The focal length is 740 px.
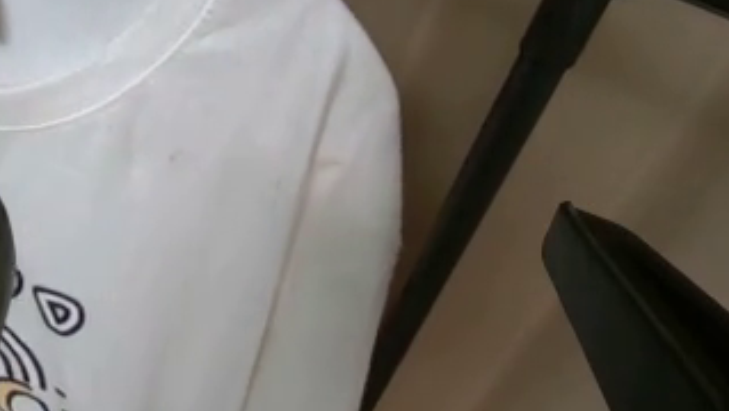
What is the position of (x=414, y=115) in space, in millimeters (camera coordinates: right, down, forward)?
(41, -76, 665)

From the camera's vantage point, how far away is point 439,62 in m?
0.625

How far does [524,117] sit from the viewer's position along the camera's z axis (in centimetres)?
32.4

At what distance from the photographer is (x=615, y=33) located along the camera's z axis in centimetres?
55.6

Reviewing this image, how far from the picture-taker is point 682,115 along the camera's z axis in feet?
1.846

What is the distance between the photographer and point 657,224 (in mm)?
605

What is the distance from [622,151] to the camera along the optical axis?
1.947 feet

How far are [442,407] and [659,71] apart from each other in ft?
1.340

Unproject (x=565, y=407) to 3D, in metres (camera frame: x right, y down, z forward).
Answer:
(0.184, 0.190, 0.719)

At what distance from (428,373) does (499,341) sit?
10.0 cm

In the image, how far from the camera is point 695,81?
0.550m

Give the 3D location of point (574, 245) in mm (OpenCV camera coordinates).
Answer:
(37, 8, 143)

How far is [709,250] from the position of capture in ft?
1.937

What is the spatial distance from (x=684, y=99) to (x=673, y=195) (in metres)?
0.073

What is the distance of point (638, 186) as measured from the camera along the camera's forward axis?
599mm

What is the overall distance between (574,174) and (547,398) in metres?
0.232
